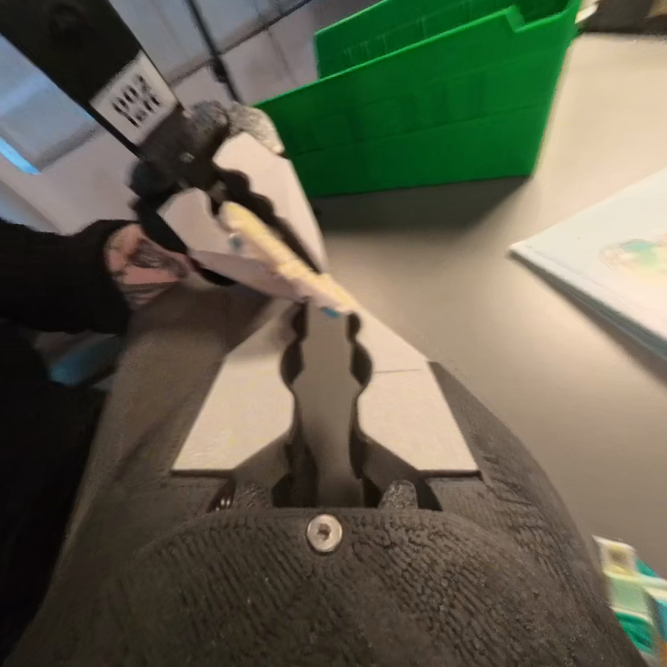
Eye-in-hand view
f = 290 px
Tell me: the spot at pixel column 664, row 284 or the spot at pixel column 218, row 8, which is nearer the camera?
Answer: The spot at pixel column 664, row 284.
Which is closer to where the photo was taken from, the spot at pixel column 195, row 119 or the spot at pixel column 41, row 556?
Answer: The spot at pixel column 195, row 119.
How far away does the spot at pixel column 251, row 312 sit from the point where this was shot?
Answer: ~25.7 centimeters.
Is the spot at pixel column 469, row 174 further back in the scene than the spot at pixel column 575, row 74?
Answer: No.
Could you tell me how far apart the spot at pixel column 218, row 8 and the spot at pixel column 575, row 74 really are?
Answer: ~268.6 centimeters.
